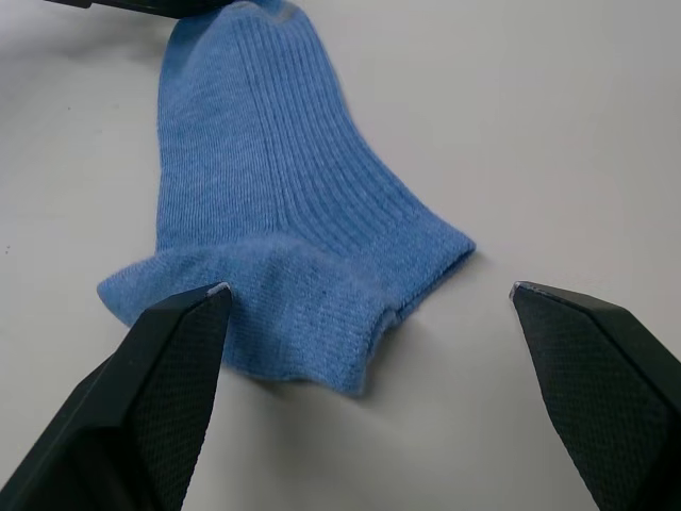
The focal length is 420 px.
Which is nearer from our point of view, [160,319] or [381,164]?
[160,319]

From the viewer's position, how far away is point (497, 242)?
11.7cm

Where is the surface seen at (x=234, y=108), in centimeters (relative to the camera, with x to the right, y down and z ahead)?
(-4.0, -5.5, 15.8)

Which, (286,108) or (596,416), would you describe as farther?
(286,108)

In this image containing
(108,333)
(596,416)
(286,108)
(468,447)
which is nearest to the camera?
(596,416)

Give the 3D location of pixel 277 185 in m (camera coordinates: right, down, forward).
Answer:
(-0.020, -0.022, 0.132)

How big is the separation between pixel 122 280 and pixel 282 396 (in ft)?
0.178

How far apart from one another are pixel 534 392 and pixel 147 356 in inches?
3.18

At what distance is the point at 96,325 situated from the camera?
0.385 feet

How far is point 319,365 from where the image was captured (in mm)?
98

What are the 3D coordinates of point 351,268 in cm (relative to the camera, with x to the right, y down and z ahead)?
(0.3, 0.4, 10.8)

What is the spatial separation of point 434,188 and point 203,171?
3.08 inches

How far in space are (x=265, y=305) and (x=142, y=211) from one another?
0.068 meters

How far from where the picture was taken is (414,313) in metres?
0.107

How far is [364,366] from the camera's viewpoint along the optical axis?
0.097 meters

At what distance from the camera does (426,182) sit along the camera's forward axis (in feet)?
0.431

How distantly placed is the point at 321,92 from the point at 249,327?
0.315 feet

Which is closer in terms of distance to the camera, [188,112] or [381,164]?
[381,164]

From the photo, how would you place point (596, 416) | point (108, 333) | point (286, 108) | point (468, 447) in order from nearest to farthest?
point (596, 416) < point (468, 447) < point (108, 333) < point (286, 108)

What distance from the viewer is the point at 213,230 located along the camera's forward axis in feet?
0.416

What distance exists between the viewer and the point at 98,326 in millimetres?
117

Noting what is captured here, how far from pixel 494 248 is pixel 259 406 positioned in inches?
2.94

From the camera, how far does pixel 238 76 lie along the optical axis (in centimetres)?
16.7
